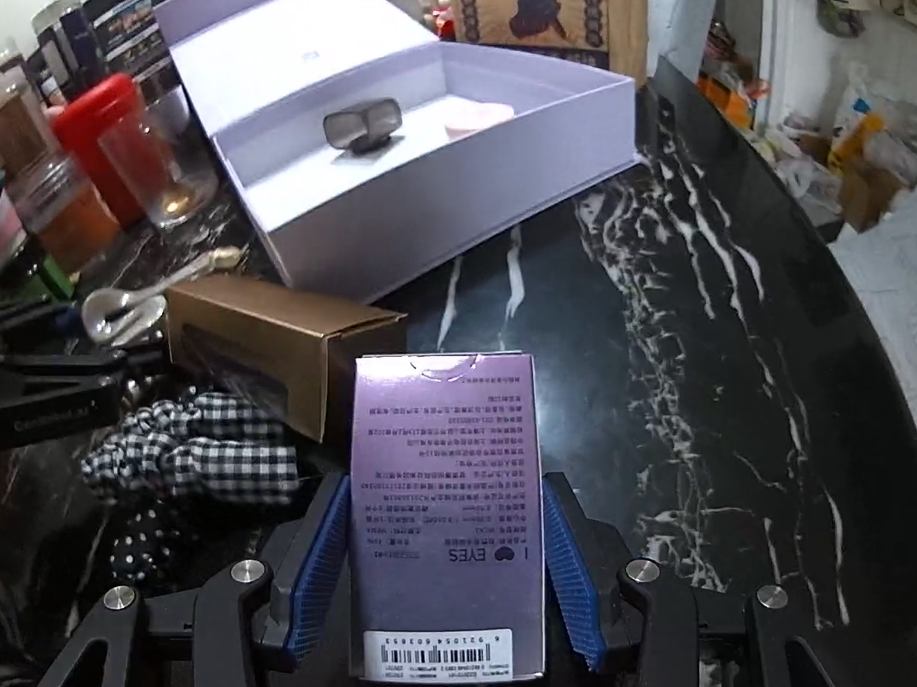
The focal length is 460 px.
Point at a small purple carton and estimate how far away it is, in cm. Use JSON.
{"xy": [444, 542], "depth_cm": 10.3}
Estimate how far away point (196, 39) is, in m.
0.347
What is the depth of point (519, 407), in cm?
11.8
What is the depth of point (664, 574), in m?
0.072
